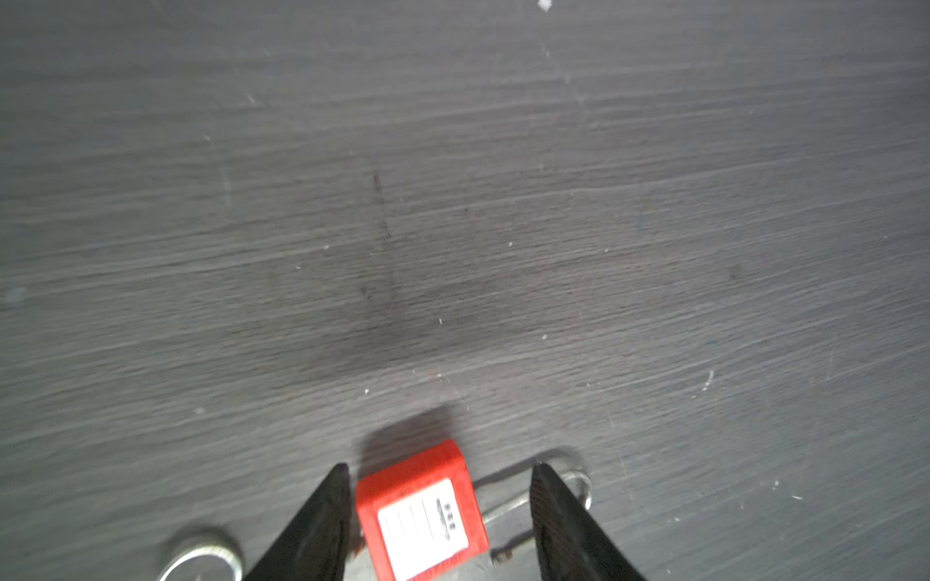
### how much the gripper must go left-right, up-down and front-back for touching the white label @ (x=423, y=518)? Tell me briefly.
0 inches left, 2 inches down and 1 inch forward to reach the white label @ (x=423, y=518).

